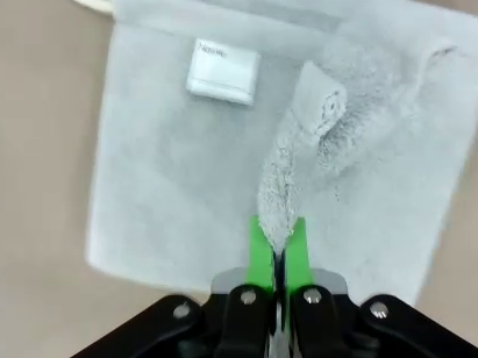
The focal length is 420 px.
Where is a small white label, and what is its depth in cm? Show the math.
Location: (223, 71)
Opposite edges: (191, 65), (256, 78)
Size in pixels = sqrt((256 - 191)**2 + (78 - 65)**2) = 66 px
True size ~ 3.3 cm
Distance = focal length * true size / size in pixels = 420 * 3.3 / 66 = 21.0 cm
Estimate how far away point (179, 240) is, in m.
0.233
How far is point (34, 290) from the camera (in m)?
0.235
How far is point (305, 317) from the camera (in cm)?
9.6
